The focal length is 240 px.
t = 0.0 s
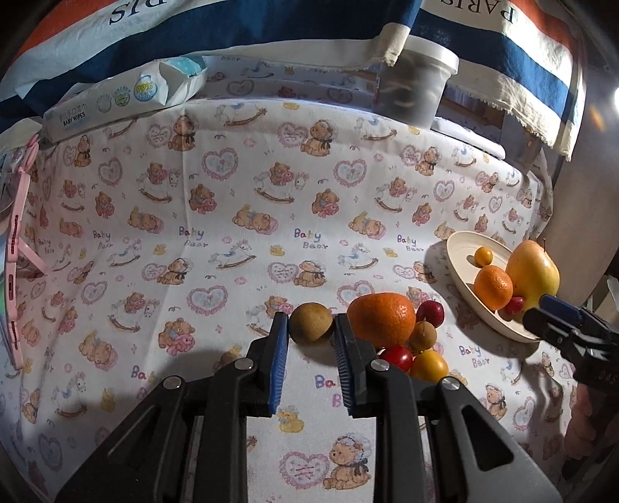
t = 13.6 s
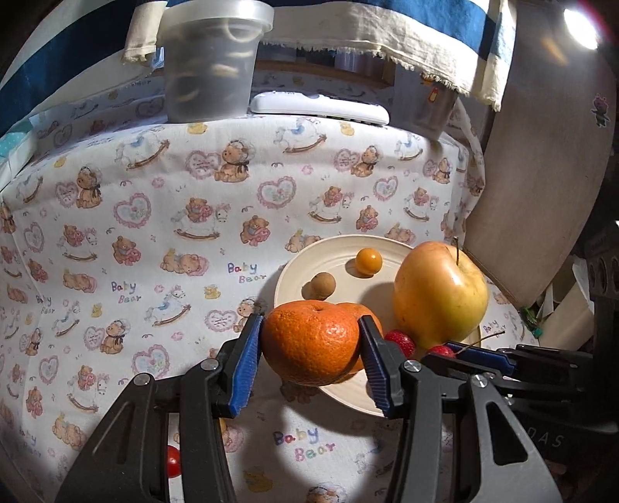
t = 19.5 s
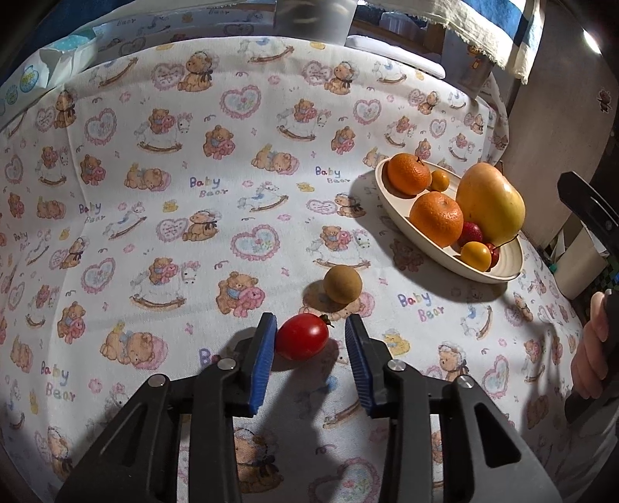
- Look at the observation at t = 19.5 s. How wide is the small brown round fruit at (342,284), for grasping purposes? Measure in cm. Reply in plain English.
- Best guess: 2.3 centimetres.
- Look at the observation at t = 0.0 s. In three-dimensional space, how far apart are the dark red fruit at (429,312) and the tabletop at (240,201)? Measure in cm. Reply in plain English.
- 21.1 centimetres
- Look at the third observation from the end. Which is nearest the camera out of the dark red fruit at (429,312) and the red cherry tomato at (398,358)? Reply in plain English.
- Closer: the red cherry tomato
